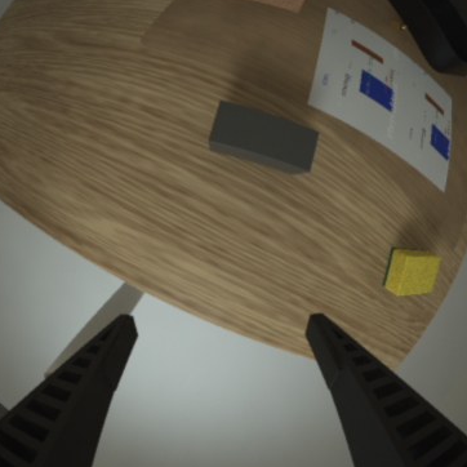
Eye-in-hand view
Along the approach direction, how far is the sheet of paper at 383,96 past the fingertips (inches)? Answer in JSON.
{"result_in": 7.6}
Report the horizontal and vertical correction that brings the gripper in line with the sheet of paper. I need it in inches. Answer in JSON. Count right and down as positive.
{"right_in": 9.3, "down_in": -7.9}
To aim at the block at 262,138, where should the TCP go, across and up or down (inches)? Answer in JSON. Use signs: + is right and down.
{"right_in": 1.5, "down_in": -3.8}
What's the approach distance from the fingertips to the sponge at 410,271 (inches)? Answer in JSON.
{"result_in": 5.1}
